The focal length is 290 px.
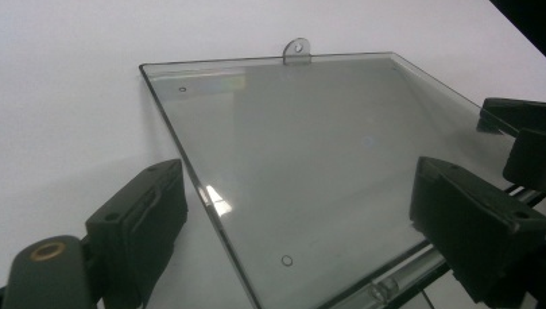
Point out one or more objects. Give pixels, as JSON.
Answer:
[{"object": "clear lid", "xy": [308, 170]}]

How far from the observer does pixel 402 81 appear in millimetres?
217

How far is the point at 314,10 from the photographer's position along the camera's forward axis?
22.3cm

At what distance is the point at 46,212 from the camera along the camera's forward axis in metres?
0.096

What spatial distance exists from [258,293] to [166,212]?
50 mm

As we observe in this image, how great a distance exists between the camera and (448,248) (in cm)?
7.2

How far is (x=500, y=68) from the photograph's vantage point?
29.9 cm

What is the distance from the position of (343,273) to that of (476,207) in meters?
0.071

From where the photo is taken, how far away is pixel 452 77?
0.249 meters

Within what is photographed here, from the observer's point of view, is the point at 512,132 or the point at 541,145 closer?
the point at 541,145

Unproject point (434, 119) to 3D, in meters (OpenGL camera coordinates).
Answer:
(0.114, 0.025, -0.207)

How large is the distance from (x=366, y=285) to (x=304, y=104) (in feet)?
0.317

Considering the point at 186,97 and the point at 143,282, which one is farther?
the point at 186,97

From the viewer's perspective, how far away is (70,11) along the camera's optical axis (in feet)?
0.461

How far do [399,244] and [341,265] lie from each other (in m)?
0.035

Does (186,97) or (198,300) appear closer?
(198,300)

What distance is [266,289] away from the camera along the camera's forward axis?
0.355 feet

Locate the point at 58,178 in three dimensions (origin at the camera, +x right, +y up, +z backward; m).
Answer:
(-0.076, -0.009, -0.102)
